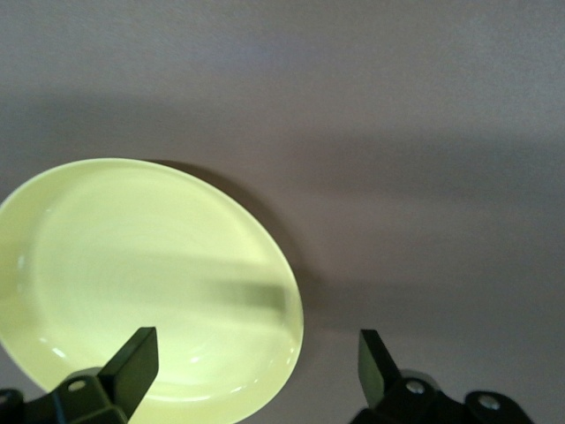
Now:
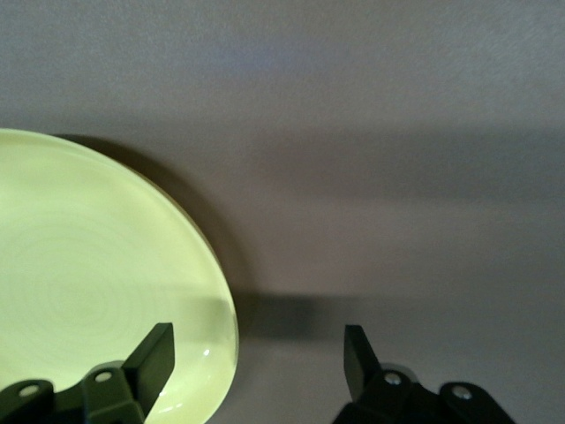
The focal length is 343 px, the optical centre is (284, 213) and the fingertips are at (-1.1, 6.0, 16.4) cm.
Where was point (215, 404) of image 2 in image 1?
[280, 383]
